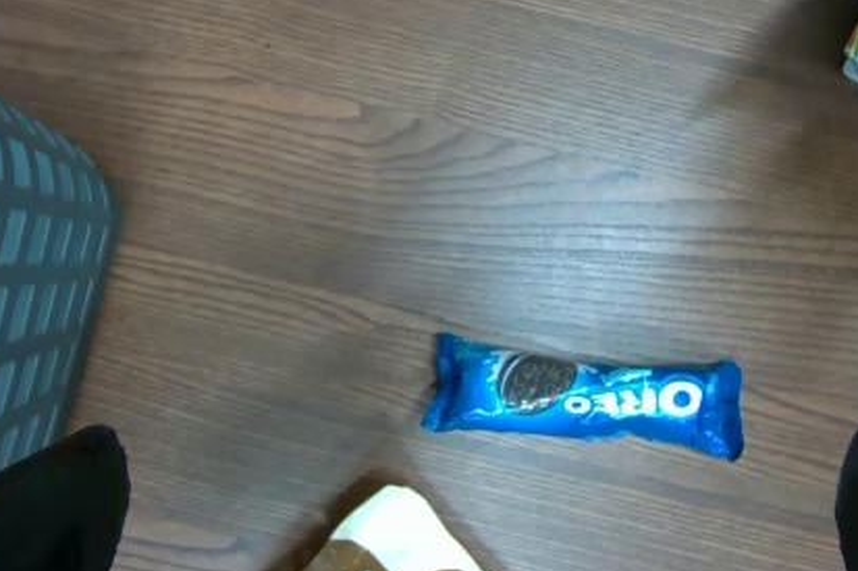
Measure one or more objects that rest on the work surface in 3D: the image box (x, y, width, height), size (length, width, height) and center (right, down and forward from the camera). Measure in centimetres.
1. blue Oreo packet: [422, 334, 322, 127]; [18.7, 5.5, 4.1]; [9.6, 6.7, 41.7] cm

